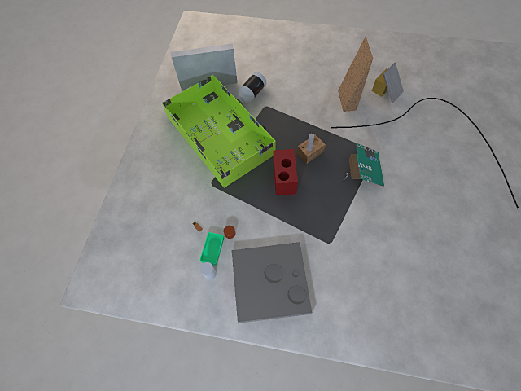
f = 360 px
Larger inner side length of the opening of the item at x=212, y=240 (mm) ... 72
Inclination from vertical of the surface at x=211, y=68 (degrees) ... 0
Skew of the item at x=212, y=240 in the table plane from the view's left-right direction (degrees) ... 78
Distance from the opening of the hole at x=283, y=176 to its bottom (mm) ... 37
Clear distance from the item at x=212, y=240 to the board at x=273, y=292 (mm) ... 29
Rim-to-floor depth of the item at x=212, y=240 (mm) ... 11
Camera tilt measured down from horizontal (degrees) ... 63
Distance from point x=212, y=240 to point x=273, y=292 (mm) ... 202
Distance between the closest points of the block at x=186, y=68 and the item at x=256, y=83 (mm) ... 39
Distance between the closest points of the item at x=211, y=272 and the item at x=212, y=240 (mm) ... 9
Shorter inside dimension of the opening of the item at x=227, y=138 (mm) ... 172
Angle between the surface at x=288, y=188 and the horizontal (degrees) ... 90
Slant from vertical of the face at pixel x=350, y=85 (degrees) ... 12
